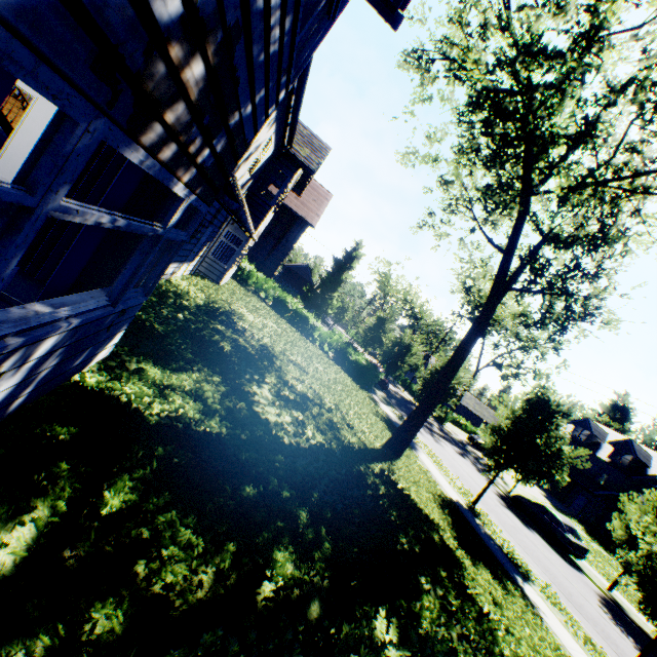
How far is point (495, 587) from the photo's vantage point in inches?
353

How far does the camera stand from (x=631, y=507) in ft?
62.2

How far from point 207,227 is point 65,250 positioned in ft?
25.1

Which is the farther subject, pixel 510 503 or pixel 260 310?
pixel 510 503

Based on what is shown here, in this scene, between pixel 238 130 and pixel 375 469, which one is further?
pixel 375 469

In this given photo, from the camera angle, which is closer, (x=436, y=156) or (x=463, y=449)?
(x=436, y=156)

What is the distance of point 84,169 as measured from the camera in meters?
3.95

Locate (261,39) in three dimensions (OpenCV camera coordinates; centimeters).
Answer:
(-55, -237, 269)

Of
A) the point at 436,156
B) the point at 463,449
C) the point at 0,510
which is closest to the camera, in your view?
the point at 0,510

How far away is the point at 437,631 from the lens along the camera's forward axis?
3.89m

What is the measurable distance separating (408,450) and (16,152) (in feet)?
60.8

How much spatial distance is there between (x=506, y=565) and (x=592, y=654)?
9.20ft

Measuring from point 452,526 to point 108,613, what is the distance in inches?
452

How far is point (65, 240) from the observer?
4027 mm

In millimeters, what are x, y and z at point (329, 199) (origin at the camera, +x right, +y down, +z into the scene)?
(49, -12403, 31625)

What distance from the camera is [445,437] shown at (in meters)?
32.0

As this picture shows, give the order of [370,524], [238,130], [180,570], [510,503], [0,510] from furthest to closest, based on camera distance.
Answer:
1. [510,503]
2. [370,524]
3. [238,130]
4. [180,570]
5. [0,510]

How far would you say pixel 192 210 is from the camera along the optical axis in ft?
14.6

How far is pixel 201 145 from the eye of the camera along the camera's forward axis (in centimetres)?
296

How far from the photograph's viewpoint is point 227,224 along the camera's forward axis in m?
13.8

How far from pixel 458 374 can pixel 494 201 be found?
1142 cm

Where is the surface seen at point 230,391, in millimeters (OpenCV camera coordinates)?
(-1942, 1251, 6508)

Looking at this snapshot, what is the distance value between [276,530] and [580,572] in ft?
79.1
